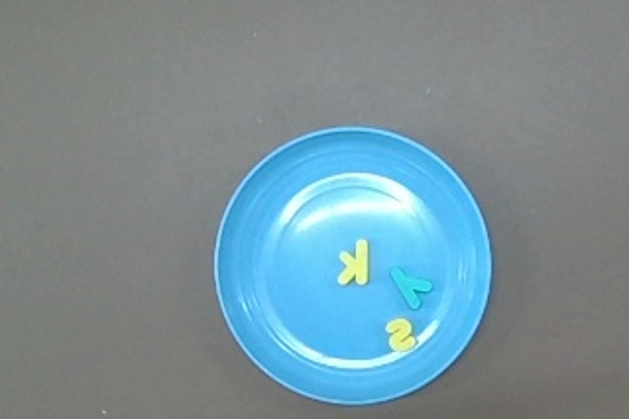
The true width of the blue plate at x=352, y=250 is 19.7 cm.
